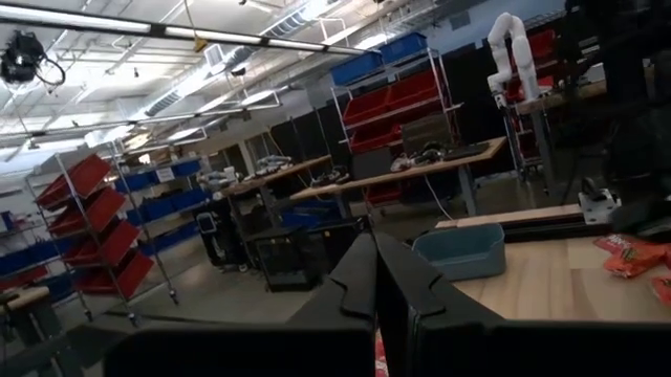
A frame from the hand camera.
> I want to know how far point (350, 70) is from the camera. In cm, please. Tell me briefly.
Relative to the camera, point (350, 70) sits at a depth of 368.8 cm.
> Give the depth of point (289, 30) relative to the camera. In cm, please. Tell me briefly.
The z-distance from the camera to point (289, 30) is 388.8 cm.
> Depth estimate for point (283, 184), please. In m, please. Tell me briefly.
Point (283, 184) appears at a camera distance of 3.988 m.
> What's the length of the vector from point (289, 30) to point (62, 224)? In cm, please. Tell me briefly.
The Euclidean distance from point (289, 30) to point (62, 224) measures 318.0 cm.
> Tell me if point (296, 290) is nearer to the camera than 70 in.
no
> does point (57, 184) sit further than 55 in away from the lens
yes
